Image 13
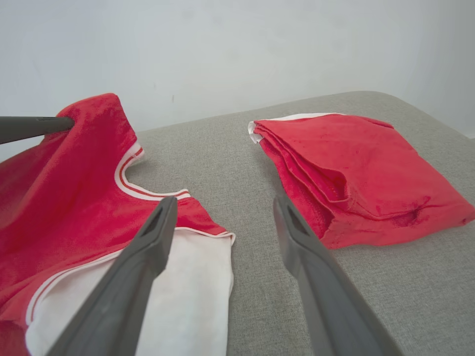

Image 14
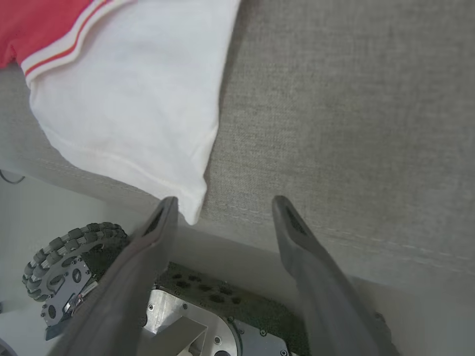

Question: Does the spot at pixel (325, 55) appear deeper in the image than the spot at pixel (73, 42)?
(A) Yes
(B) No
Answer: (B)

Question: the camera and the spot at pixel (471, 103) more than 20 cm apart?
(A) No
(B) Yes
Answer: (A)

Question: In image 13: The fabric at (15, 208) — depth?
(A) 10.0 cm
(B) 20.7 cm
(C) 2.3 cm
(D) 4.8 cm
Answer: (B)

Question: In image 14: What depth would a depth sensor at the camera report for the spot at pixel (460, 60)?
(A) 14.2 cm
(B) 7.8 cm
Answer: (B)

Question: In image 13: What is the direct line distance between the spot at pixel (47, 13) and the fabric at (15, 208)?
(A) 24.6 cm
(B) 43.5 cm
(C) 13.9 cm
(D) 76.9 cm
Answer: (B)

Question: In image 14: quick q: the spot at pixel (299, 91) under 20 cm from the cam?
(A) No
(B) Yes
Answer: (B)

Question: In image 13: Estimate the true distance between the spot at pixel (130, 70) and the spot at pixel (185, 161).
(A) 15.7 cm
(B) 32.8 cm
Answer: (B)

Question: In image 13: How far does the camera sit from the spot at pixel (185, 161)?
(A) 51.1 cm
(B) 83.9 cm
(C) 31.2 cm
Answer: (C)

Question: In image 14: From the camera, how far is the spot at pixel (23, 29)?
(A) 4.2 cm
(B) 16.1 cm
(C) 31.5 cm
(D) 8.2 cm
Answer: (B)

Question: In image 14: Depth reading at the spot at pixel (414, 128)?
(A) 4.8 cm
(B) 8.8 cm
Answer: (B)

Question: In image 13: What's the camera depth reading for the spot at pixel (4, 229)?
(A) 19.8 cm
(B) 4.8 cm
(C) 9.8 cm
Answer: (A)

